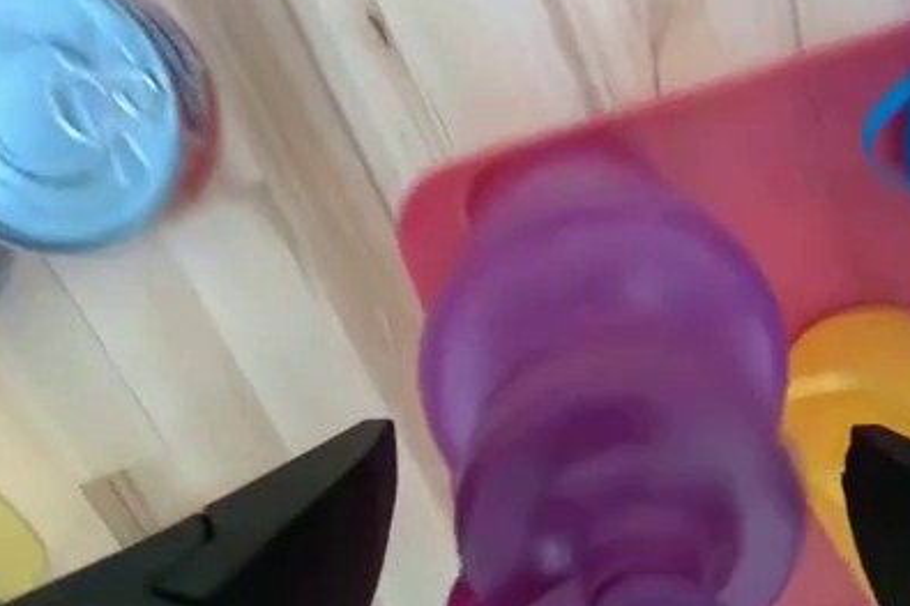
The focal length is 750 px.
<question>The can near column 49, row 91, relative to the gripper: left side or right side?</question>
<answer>left</answer>
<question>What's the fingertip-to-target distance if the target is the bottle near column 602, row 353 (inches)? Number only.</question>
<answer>0.6</answer>
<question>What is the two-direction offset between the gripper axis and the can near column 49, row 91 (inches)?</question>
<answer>left by 6.3, up by 1.7</answer>
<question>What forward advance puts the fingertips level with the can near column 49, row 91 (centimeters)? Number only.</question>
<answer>13.5</answer>
